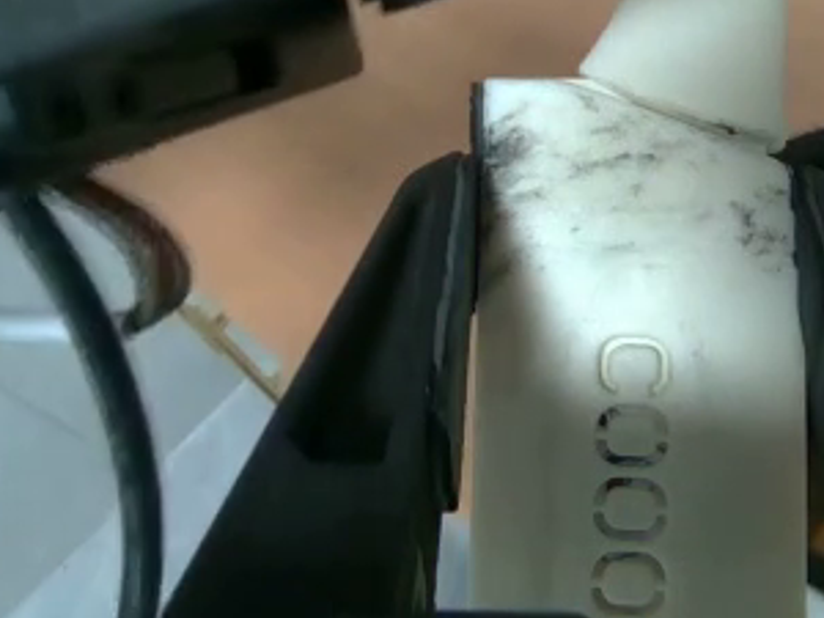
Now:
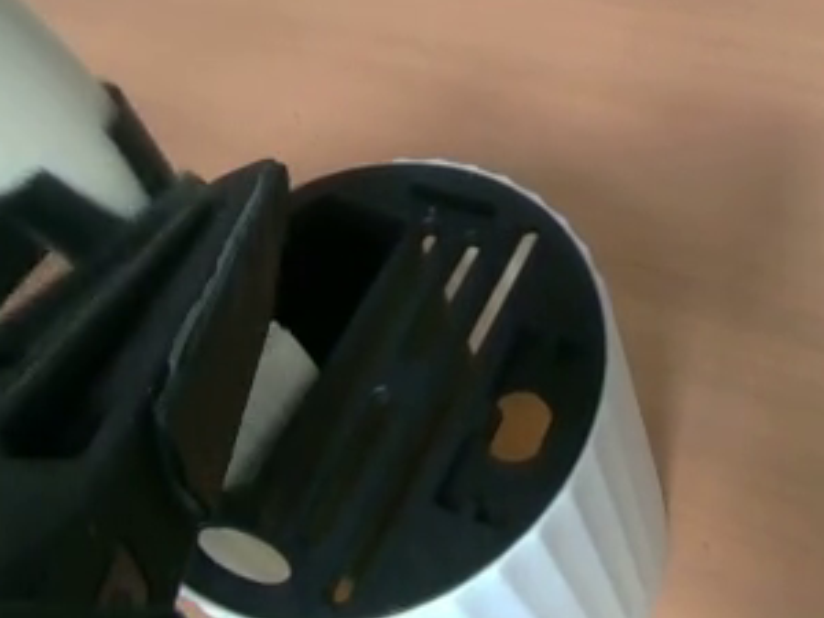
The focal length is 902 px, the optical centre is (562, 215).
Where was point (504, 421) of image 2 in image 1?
out of view
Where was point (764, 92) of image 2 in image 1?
out of view
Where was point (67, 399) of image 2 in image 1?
on the gripper
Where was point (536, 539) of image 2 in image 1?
out of view
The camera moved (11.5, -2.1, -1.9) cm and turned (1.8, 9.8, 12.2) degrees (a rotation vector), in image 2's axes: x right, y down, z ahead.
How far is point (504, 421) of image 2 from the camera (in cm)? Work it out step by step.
In image 1: out of view, so can't triangulate
Estimated depth ≈ 25.9 cm
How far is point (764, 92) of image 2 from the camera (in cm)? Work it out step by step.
In image 1: out of view, so can't triangulate
Estimated depth ≈ 59.5 cm
